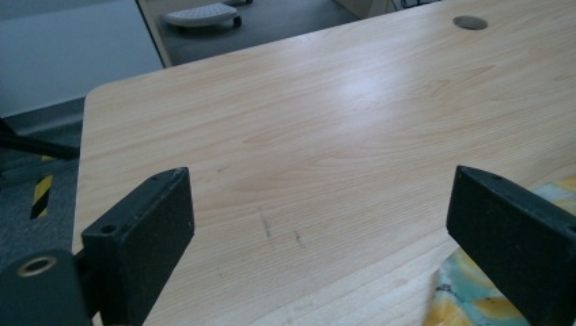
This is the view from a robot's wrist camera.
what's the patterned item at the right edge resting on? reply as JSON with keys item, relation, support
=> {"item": "yellow and teal patterned item", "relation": "on", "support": "wooden table"}
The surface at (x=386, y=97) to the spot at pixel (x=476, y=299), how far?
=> 8.8 in.
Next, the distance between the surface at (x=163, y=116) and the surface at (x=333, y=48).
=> 9.7 in.
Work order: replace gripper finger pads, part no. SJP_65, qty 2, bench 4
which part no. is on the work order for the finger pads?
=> The part number is SJP_65.
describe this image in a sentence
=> A light wood-grain table seen between two dark gripper fingers, with a colourful patterned fabric-like item at the lower right and a grey floor beyond the table.
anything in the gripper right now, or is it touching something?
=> The gripper is open with nothing held between its fingers.
